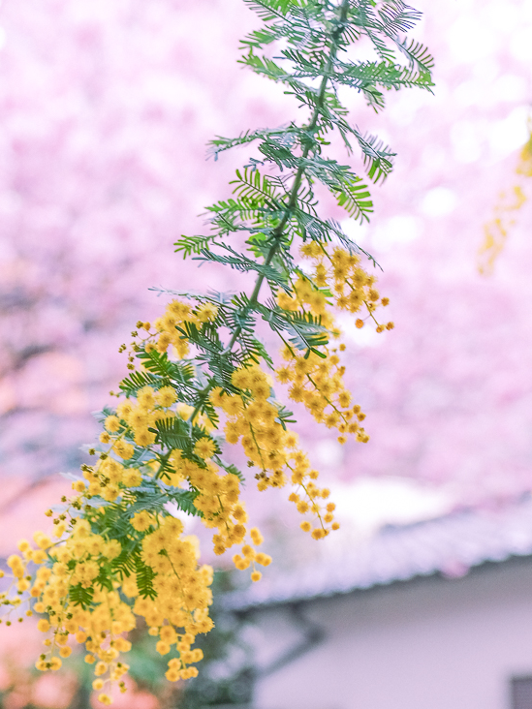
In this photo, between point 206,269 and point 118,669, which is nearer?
point 118,669

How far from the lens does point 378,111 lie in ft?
5.96

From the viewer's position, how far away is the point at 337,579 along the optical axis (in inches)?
362

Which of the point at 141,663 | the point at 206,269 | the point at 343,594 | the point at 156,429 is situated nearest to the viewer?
the point at 156,429

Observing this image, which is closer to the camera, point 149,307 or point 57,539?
point 57,539

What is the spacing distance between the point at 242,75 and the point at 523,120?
5438mm

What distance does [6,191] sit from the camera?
24.8ft

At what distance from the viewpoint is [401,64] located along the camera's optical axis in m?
1.79

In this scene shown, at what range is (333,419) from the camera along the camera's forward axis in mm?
1709

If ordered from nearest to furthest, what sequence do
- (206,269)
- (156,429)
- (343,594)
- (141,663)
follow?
(156,429) → (206,269) → (343,594) → (141,663)

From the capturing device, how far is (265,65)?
5.55ft

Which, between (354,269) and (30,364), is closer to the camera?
(354,269)

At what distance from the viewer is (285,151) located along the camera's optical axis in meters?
1.68

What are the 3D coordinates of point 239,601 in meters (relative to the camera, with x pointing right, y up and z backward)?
(-0.25, -2.39, -10.43)

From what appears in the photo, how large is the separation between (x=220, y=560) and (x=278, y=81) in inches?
372

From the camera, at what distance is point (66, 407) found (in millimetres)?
8337

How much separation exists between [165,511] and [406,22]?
0.86 m

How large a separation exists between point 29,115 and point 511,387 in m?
4.11

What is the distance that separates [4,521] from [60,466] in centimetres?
520

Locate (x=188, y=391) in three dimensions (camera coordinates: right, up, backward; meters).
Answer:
(-0.12, -0.06, -1.65)

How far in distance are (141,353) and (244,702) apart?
950cm

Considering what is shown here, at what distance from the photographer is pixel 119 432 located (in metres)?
1.62

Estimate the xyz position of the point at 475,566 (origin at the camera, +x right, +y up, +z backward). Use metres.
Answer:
(1.38, -1.40, -7.25)
